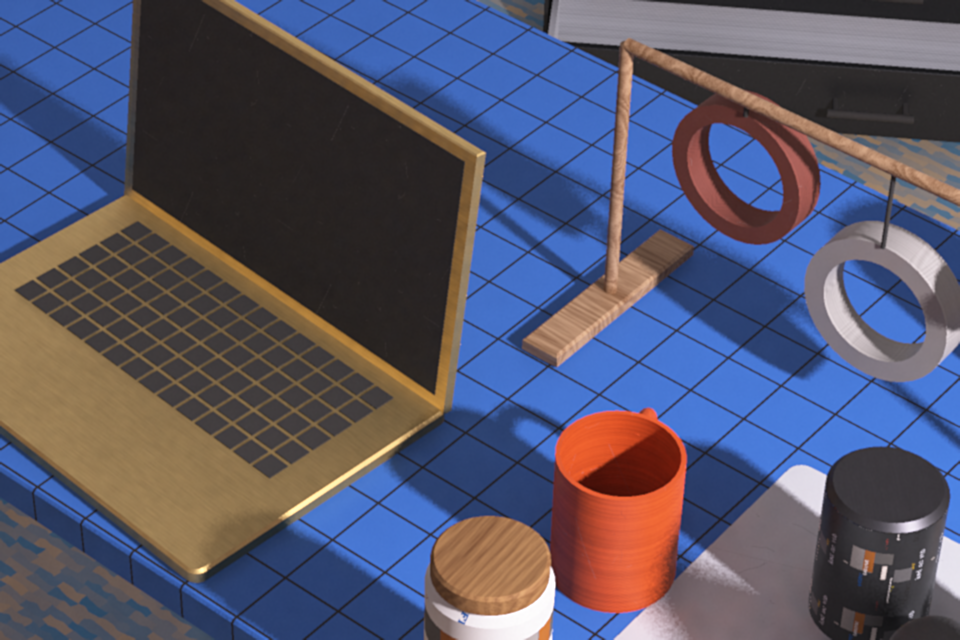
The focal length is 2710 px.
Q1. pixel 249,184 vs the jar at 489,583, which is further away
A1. pixel 249,184

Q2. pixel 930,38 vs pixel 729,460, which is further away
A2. pixel 930,38

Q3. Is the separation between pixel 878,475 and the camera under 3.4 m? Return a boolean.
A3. true

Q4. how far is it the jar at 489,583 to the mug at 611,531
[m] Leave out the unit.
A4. 0.14

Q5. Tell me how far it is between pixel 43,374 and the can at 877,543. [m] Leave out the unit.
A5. 0.58

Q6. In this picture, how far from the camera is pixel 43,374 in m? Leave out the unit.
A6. 1.81

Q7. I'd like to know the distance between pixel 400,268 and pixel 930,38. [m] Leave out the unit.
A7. 1.95

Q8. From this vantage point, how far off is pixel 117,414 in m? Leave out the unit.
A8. 1.79

